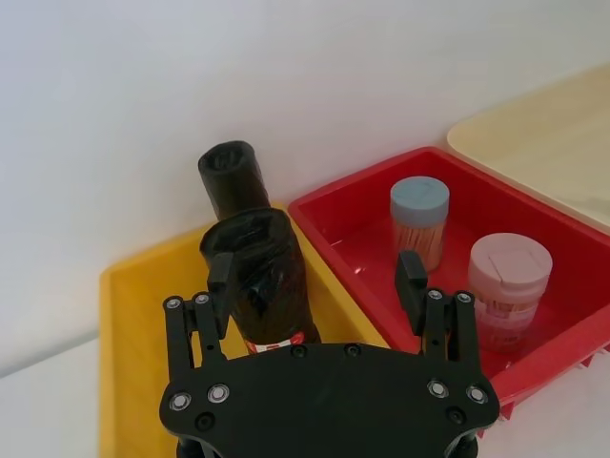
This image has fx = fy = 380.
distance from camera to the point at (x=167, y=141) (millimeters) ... 300
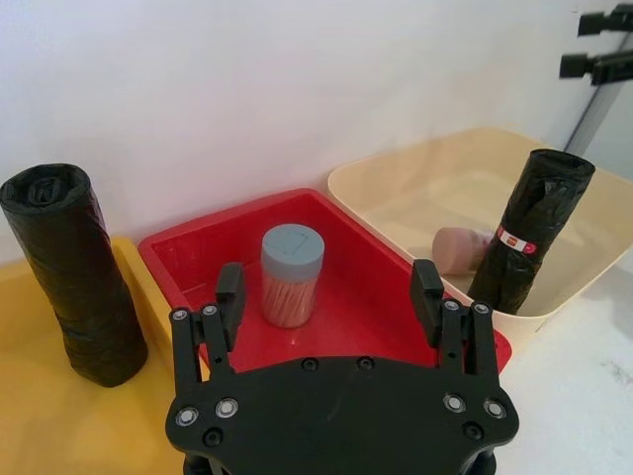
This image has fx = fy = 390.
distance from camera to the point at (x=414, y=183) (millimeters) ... 550
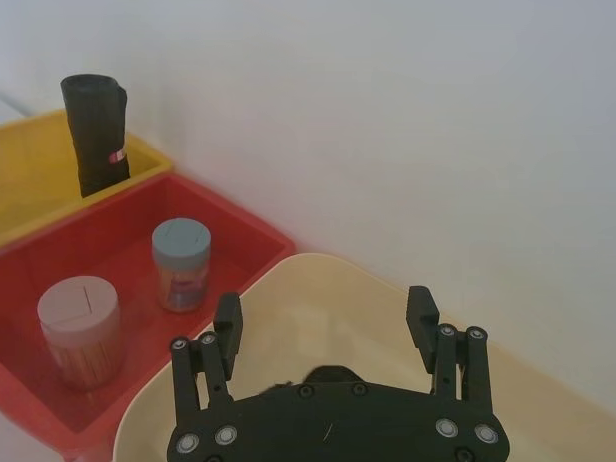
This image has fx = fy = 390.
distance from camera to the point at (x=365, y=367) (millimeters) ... 369
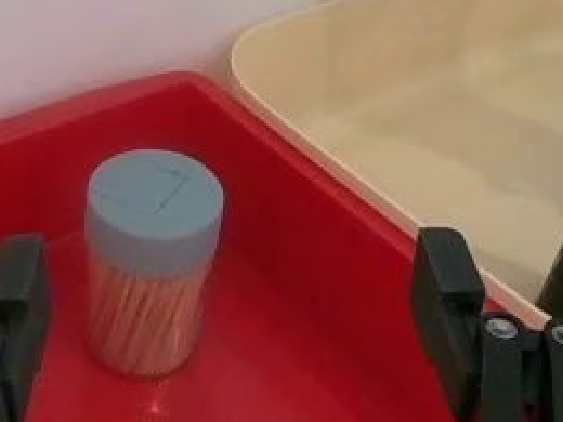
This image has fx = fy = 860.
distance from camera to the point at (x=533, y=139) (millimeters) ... 570
